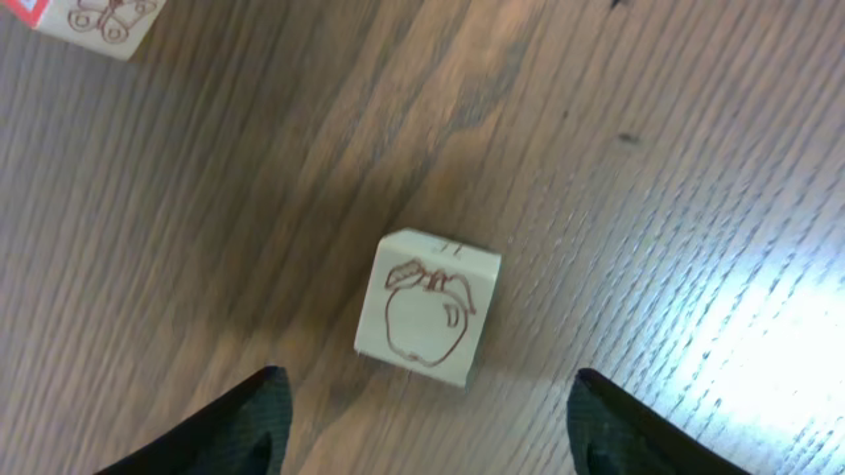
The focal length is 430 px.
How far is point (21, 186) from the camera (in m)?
0.163
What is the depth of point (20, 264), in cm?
16.6
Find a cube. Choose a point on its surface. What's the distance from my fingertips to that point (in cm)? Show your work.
Where the fingertips would meet: pixel (421, 389), depth ≈ 9.5 cm
Cube: pixel (432, 277), depth ≈ 10.3 cm
Ahead = object depth − fingertip depth = 10.3 − 9.5 = 0.8 cm
Right of the fingertips ≈ 0.3 cm
Down from the fingertips ≈ -2.4 cm
Total distance = √(ahead² + right² + down²) = √(0.8² + 0.3² + (-2.4)²) = 2.5 cm
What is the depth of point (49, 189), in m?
0.160
